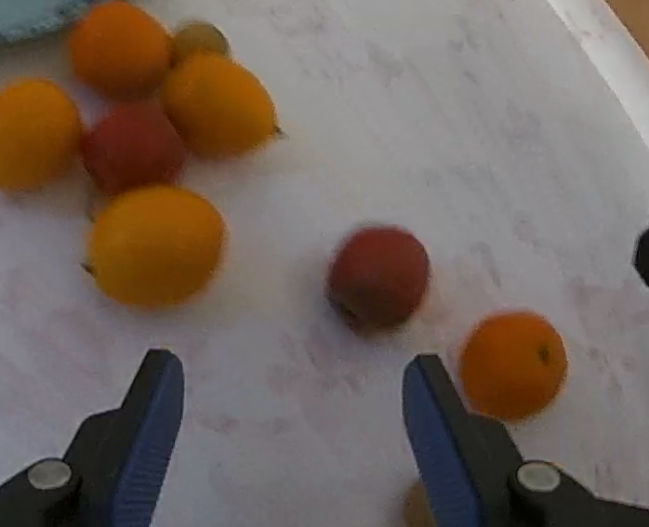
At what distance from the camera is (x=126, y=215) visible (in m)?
0.143

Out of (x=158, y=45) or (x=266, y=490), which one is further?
(x=158, y=45)

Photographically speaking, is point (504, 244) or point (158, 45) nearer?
point (158, 45)

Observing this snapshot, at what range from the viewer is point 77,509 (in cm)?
7.2

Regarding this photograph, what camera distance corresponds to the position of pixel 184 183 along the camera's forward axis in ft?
0.599

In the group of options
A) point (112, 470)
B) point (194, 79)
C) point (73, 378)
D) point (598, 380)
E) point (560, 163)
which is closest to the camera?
point (112, 470)

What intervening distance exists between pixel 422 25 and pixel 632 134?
128 millimetres

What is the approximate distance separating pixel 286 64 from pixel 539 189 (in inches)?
4.65

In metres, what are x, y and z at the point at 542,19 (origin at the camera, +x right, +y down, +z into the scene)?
(0.126, -0.136, 0.288)

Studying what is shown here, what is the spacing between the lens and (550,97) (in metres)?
0.260

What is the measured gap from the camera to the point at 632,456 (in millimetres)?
191

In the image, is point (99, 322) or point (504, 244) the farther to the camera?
point (504, 244)

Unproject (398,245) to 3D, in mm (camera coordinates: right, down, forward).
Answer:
(21, -5, 165)

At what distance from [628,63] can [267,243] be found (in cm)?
25.7

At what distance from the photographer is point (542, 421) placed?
186 mm

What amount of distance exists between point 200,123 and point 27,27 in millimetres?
85

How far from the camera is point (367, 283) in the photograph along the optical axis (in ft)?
0.521

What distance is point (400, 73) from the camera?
0.774 ft

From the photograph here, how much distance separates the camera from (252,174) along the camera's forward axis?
19.3 cm

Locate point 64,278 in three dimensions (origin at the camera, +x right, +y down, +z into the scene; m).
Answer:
(-0.077, 0.005, 0.157)

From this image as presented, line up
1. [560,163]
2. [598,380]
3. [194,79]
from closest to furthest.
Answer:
[194,79] < [598,380] < [560,163]

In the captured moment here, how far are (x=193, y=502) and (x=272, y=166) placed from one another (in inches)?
4.48
